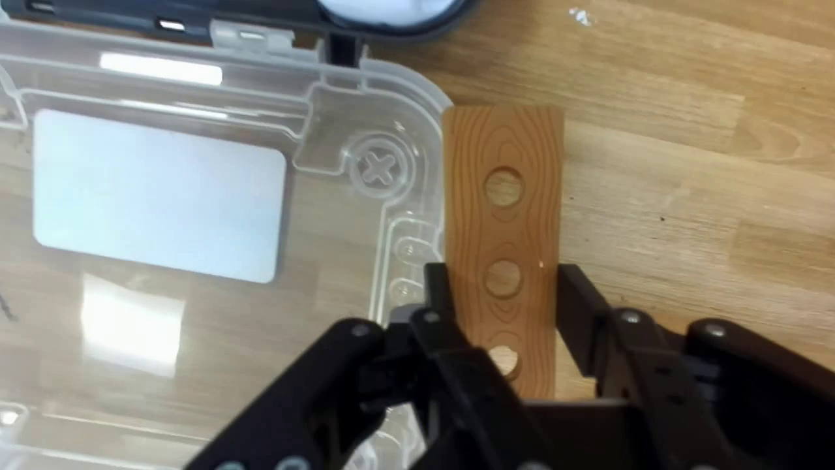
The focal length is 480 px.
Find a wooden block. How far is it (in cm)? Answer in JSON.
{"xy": [503, 139], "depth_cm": 15.6}
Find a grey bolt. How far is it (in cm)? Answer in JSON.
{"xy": [714, 328], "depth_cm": 11.8}
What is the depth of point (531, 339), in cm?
16.3
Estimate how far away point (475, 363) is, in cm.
9.9
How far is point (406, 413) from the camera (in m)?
0.234
